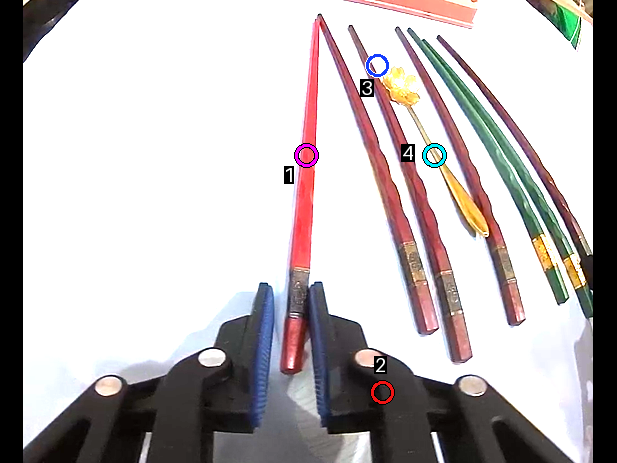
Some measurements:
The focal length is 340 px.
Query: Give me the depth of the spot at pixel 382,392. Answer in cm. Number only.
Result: 6.9
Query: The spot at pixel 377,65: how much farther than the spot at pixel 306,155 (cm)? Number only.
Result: 4.9
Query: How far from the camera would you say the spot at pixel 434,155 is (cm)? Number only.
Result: 17.7
